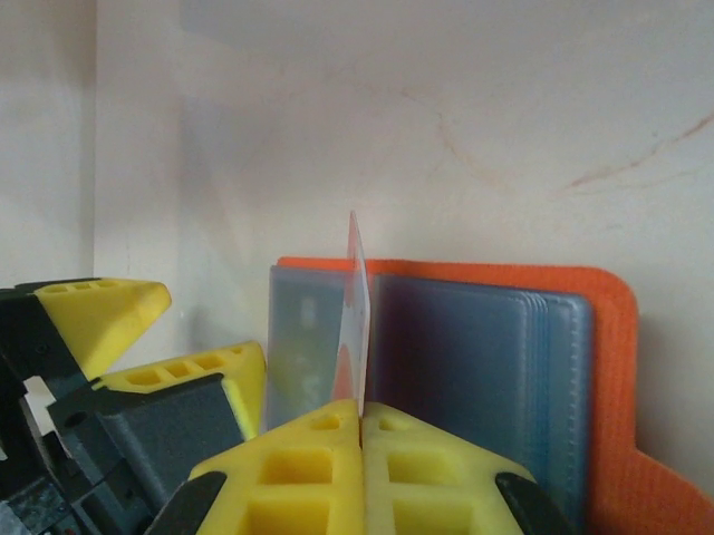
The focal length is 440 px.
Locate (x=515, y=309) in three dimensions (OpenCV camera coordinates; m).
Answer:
(0.033, 0.009, 0.090)

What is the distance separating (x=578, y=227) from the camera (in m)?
0.094

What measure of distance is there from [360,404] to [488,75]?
8.7 centimetres

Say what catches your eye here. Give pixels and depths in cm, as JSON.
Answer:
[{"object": "open holder", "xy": [608, 334], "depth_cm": 8.0}]

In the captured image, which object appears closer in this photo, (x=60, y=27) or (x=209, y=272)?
(x=209, y=272)

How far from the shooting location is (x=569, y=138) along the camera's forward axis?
0.096m

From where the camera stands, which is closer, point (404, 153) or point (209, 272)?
point (404, 153)

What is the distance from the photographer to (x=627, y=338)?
0.257 ft

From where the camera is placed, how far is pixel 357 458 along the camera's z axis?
0.068 m

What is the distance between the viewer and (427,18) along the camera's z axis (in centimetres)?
12.8

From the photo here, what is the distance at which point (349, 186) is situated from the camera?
15.6 cm

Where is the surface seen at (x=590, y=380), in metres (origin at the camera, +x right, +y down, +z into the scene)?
(0.043, 0.021, 0.079)

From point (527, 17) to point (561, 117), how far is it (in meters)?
0.028

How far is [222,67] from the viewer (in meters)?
0.247

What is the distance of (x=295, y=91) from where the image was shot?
7.31 inches

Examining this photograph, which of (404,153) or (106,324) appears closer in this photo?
(404,153)

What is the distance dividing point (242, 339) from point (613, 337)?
0.179 meters

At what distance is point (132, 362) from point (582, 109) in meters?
0.412
